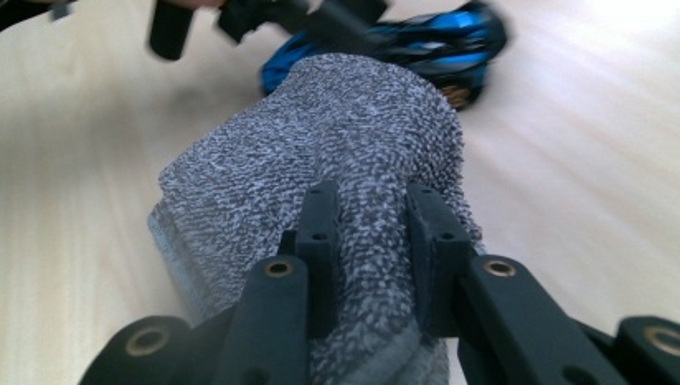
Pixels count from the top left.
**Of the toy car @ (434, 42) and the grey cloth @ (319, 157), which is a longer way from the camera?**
The toy car.

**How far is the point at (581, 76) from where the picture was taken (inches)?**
~8.3 inches.

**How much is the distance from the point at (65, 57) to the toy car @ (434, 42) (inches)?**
~13.2 inches.

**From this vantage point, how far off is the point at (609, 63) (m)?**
~0.213 metres.

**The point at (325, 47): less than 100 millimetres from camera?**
Nope.

